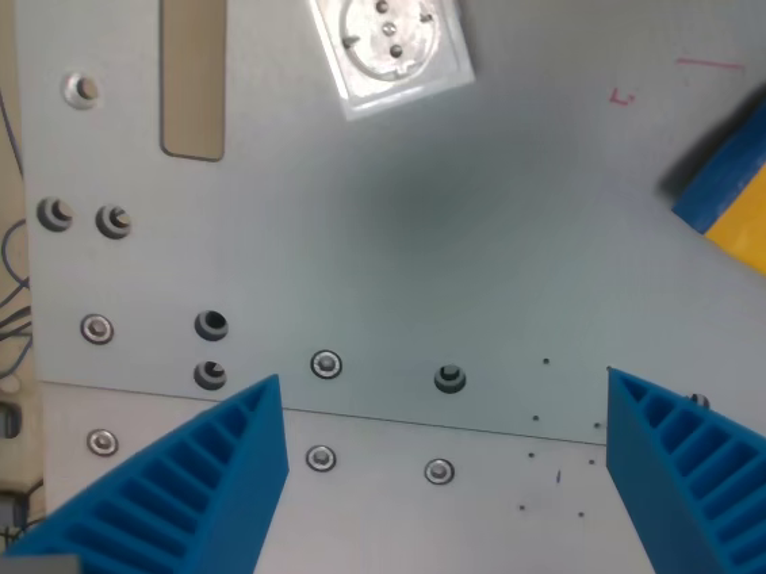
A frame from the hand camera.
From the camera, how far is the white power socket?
36.5 centimeters.

